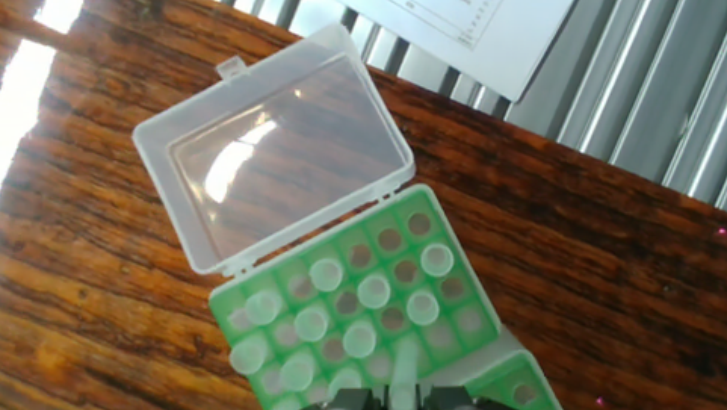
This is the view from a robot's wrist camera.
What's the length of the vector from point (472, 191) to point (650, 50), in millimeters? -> 154 mm
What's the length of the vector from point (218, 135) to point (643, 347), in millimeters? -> 314 mm
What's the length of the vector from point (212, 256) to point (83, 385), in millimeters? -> 186 mm
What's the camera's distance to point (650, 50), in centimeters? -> 45.2 cm
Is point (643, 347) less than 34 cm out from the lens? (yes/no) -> no
